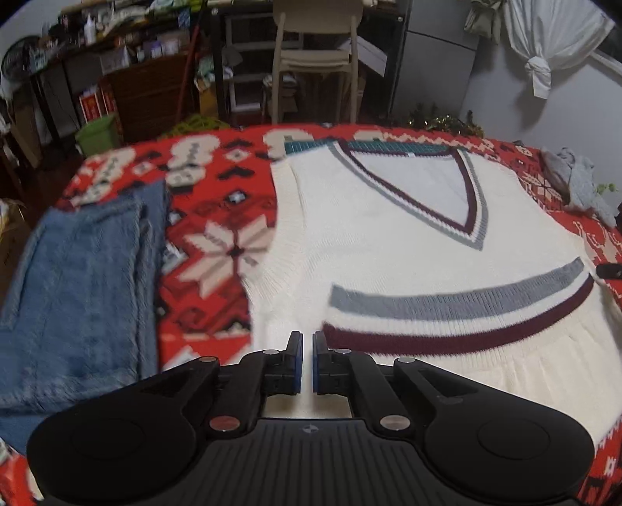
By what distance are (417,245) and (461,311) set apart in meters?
0.074

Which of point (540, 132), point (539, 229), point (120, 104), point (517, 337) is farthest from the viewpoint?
point (120, 104)

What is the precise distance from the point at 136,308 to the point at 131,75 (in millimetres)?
1636

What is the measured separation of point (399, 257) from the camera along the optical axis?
0.759 feet

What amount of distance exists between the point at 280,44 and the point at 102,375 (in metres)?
1.189

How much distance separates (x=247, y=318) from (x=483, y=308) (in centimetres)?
18.1

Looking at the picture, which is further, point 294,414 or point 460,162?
point 460,162

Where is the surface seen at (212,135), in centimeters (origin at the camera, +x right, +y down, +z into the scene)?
(-14.3, -19.6, 37.0)

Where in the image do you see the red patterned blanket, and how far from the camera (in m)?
(217,218), 0.262 m

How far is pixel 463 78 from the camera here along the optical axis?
4.227ft

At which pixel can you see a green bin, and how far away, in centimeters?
[97, 132], 106.9 centimeters

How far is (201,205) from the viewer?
27.1 centimetres

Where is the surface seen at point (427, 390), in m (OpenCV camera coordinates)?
(0.033, 0.033, 0.071)

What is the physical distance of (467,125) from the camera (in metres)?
1.478

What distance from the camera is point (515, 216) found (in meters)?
0.288

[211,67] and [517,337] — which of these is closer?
[517,337]

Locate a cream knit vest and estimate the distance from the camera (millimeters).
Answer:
(388, 241), 243 millimeters

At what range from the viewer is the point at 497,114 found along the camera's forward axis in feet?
4.150

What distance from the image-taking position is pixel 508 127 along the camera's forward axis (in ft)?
4.010

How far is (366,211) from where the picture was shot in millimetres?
266
